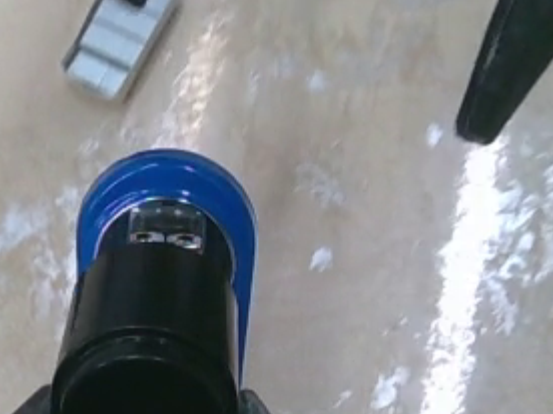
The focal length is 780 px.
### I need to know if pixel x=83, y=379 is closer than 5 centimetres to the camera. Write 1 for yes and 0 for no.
0

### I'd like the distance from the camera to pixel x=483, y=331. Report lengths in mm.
321

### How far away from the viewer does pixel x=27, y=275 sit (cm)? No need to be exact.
32

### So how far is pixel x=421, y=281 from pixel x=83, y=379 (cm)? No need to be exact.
24

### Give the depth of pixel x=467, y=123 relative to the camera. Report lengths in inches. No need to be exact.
6

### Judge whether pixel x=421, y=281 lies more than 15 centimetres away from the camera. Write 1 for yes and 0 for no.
1

